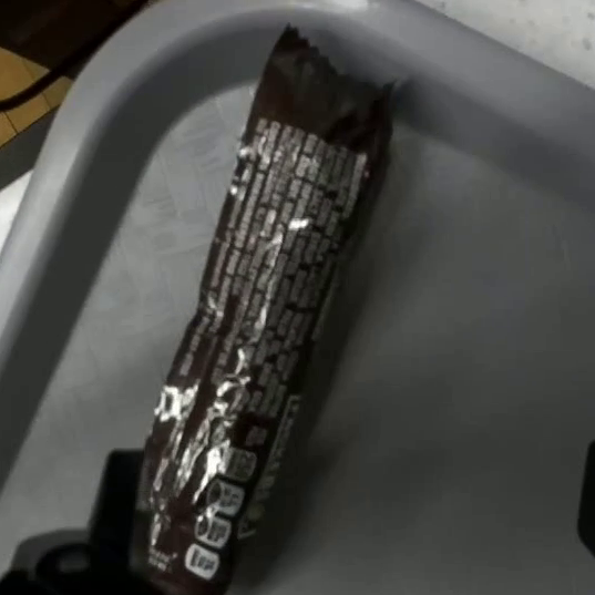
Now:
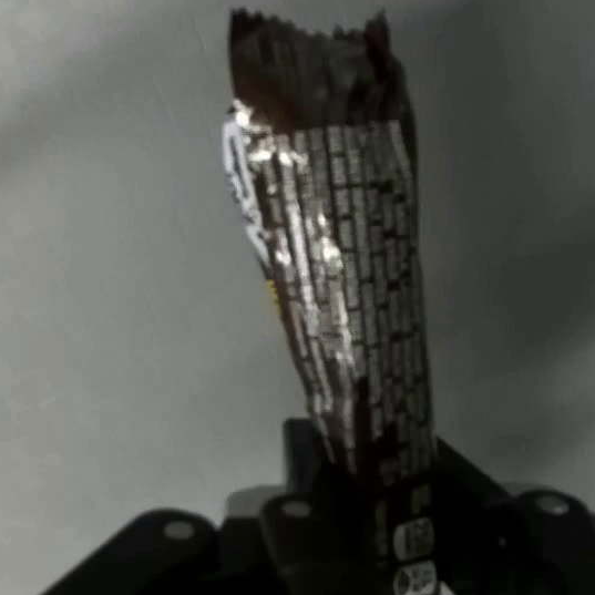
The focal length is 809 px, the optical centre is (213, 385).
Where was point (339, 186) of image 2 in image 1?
moved
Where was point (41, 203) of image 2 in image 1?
hidden
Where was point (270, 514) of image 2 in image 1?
on the gripper
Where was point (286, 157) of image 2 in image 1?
moved
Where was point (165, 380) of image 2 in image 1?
out of view
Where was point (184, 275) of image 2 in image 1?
out of view
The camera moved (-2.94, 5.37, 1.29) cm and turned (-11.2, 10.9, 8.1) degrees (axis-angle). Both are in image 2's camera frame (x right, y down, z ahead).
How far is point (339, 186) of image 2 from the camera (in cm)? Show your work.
In image 1: it moved, so can't triangulate
Depth by eye ≈ 12.5 cm
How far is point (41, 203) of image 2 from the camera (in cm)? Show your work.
In image 1: hidden, so can't triangulate
Depth by eye ≈ 20.6 cm
